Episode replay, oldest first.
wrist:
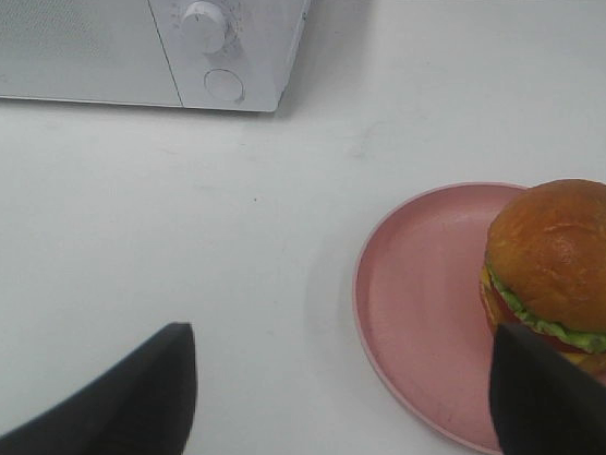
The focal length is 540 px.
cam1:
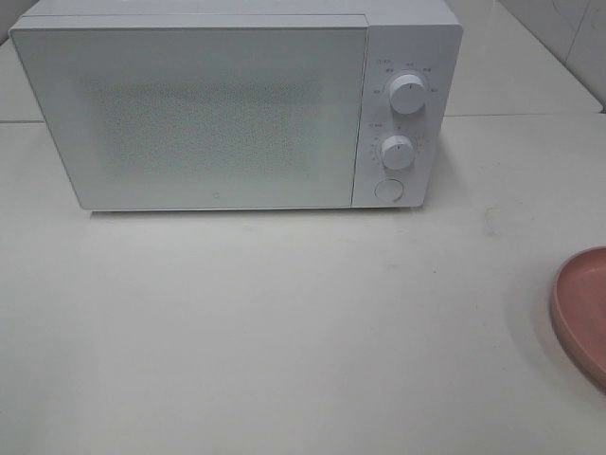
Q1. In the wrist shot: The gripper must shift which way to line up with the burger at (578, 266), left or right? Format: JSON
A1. {"result": "right"}

